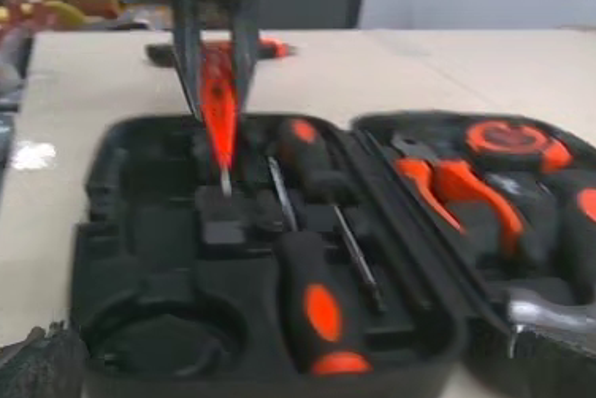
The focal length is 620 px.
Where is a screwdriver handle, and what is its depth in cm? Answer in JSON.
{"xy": [322, 333], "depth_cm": 23.2}
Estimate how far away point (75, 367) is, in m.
0.095
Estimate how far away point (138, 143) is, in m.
0.382
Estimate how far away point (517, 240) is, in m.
0.301
